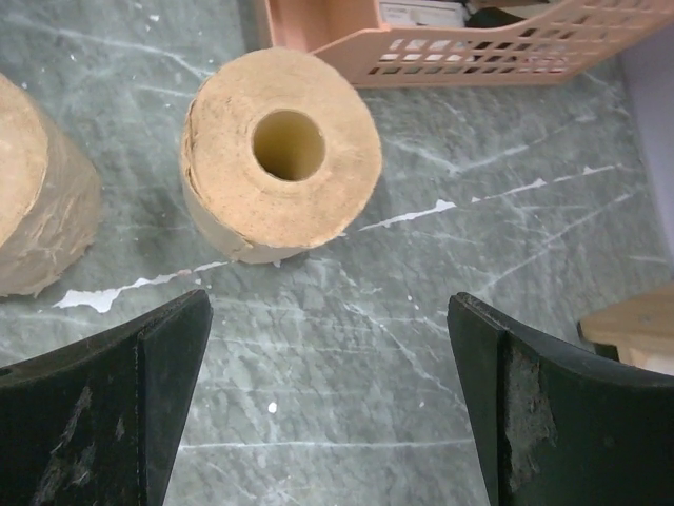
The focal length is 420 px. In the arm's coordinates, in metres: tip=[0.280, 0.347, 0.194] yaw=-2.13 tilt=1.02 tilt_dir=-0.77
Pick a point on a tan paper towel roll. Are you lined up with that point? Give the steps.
Tan paper towel roll: pixel (281, 163)
Spot straight below the gripper: (263, 295)
Gap right in the picture ~ 0.000 m
Gap up in the picture ~ 0.084 m
Picture right, in the arm's axes = (cos(yaw), sin(yaw)) = (cos(-2.13), sin(-2.13)) = (-0.531, -0.848)
Picture up, in the arm's axes = (-sin(yaw), cos(yaw)) = (0.848, -0.531)
Move = gap right * picture right + gap up * picture up = 0.000 * (-0.531, -0.848) + 0.084 * (0.848, -0.531) = (0.071, -0.045) m
Target = tip + move = (0.280, 0.347) + (0.071, -0.045) = (0.351, 0.302) m
Distance to move = sqrt(0.071**2 + (-0.045)**2) = 0.084 m
Lined up (within 0.02 m)? 0.084 >= 0.02, so no
